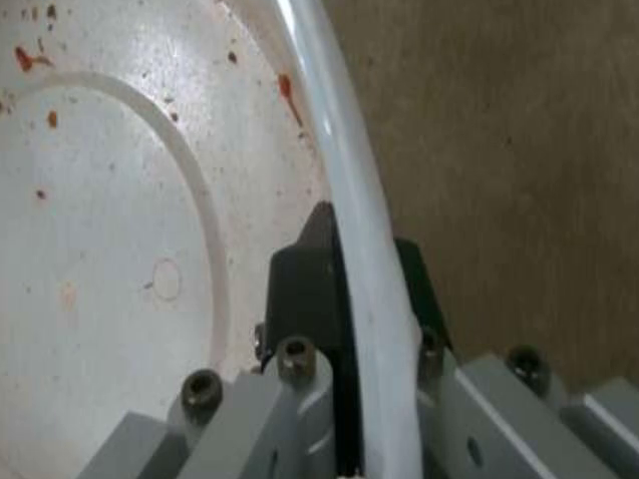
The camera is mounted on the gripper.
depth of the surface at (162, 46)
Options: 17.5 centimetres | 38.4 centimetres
17.5 centimetres
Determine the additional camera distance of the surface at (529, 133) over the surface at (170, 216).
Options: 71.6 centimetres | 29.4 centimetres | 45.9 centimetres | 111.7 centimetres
45.9 centimetres
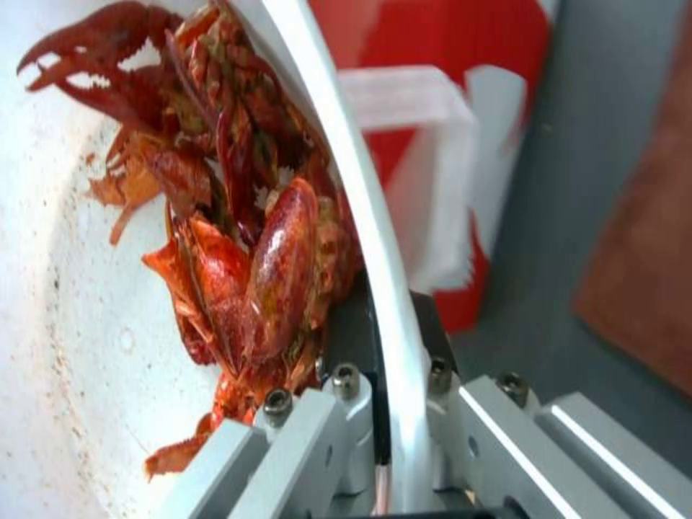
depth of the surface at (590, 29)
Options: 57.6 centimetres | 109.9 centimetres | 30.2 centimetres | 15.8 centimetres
30.2 centimetres
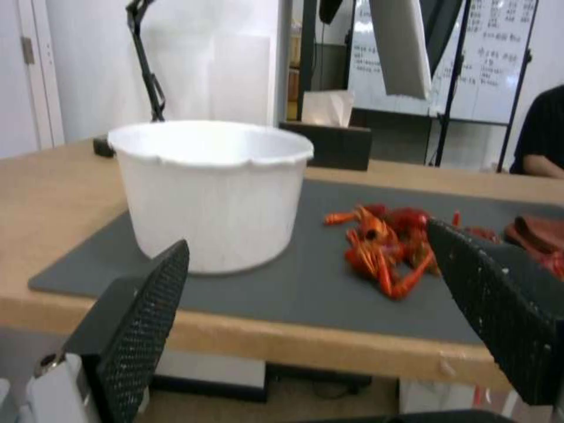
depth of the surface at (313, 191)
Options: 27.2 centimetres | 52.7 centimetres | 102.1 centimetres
52.7 centimetres
